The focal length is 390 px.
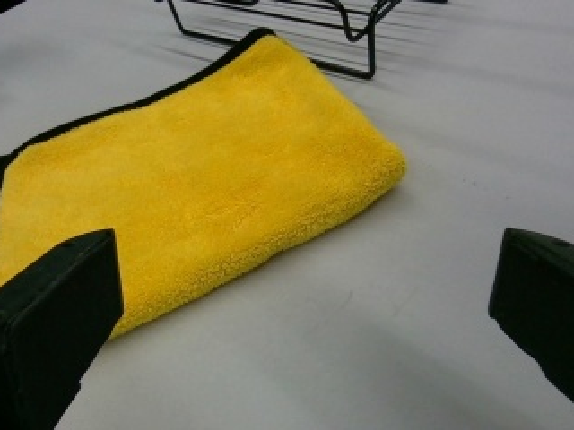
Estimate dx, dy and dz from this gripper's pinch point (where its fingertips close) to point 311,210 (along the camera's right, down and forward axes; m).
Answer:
(0.007, -0.008, 0.062)

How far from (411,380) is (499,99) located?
0.163 metres

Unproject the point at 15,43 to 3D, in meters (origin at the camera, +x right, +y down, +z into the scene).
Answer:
(-0.306, -0.193, 0.421)

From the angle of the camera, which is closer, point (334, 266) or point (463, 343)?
point (463, 343)

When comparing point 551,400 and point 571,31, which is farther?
point 571,31

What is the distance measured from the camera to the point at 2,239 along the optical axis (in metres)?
0.197

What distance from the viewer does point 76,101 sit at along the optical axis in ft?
1.012

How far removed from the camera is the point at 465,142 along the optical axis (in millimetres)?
202

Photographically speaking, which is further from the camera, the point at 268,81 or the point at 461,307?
the point at 268,81

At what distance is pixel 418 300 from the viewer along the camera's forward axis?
154 millimetres

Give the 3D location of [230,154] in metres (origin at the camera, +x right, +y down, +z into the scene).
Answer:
(-0.030, -0.032, 0.205)

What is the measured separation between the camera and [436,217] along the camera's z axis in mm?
176

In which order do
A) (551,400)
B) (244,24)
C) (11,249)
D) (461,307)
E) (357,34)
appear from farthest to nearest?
(244,24), (357,34), (11,249), (461,307), (551,400)

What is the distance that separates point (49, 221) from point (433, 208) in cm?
19.4

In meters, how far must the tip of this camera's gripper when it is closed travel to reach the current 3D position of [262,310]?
0.062

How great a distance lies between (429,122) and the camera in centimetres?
21.6

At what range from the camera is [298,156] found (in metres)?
0.194

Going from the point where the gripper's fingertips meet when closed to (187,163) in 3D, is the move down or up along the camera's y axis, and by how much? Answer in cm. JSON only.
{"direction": "up", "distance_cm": 3.4}

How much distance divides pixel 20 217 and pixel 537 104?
283mm

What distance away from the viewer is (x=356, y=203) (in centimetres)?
17.6

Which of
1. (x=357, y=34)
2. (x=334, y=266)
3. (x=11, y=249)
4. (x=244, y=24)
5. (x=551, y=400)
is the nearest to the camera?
(x=551, y=400)

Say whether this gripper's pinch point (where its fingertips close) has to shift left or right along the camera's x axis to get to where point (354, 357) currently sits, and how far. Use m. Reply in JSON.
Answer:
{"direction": "right", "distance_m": 0.021}

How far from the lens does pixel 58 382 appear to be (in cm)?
6.6

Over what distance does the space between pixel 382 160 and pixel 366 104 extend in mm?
71

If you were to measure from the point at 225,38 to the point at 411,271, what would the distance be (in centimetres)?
25.6

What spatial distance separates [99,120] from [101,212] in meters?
0.077

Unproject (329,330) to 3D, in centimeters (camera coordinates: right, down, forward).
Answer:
(1.6, 4.5, 15.2)
